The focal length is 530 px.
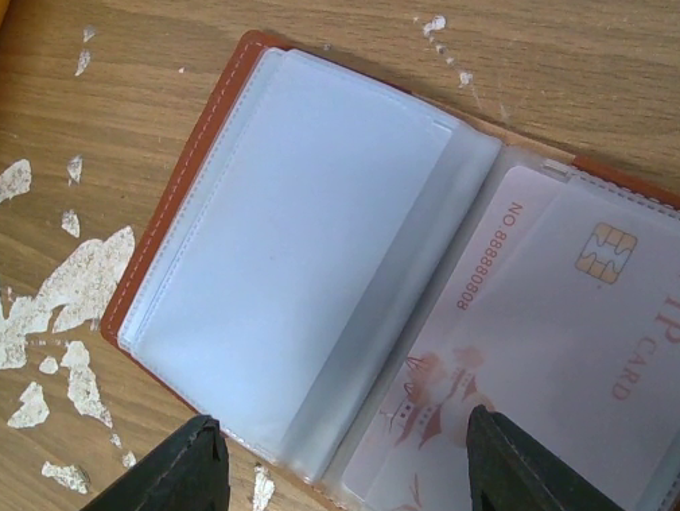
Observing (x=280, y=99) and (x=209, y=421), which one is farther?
(x=280, y=99)

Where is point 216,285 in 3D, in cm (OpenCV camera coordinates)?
(-3.3, 0.8, 14.0)

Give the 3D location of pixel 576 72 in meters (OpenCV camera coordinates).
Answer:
(0.058, -0.045, 0.128)

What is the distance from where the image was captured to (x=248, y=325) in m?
0.136

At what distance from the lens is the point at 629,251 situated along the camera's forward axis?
0.108 meters

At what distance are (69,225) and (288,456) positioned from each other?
0.362 ft

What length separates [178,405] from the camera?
0.502 ft

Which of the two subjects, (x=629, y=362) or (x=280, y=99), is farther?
(x=280, y=99)

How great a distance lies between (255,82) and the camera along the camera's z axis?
0.147 meters

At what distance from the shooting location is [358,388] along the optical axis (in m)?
0.126

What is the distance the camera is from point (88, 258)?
0.568 ft

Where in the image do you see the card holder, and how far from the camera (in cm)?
(189, 188), 15.2 cm

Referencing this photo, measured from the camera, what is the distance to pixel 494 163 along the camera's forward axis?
0.123 meters

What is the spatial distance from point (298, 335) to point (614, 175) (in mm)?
81

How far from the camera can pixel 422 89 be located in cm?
14.1

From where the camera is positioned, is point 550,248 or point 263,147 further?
point 263,147

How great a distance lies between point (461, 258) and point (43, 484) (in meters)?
0.149

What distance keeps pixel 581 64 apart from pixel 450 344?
75 millimetres
